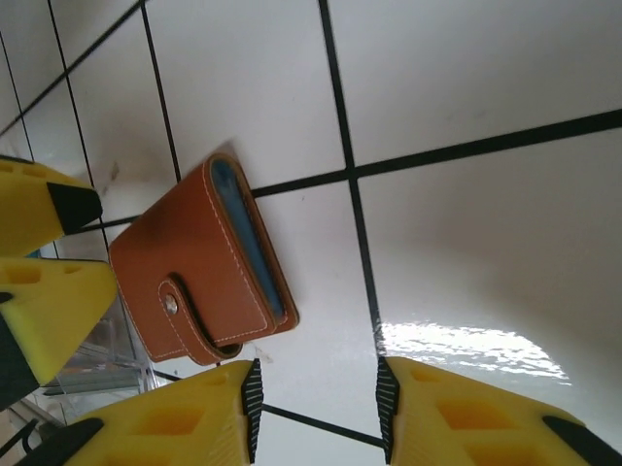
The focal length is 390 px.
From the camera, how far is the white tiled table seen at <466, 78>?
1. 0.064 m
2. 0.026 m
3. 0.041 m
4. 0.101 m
4. 0.101 m
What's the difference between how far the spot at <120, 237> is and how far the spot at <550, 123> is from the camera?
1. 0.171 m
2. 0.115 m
2. 0.115 m
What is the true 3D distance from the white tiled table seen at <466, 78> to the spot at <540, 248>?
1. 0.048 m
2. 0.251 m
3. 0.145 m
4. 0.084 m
1. 0.048 m
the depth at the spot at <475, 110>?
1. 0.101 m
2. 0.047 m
1. 0.101 m
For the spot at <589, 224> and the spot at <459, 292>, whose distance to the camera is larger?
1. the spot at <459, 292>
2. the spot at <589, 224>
1. the spot at <459, 292>
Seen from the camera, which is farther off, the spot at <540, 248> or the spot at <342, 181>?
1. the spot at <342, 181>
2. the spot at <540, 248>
1. the spot at <342, 181>
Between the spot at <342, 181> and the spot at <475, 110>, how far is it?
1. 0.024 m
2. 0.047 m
2. 0.047 m
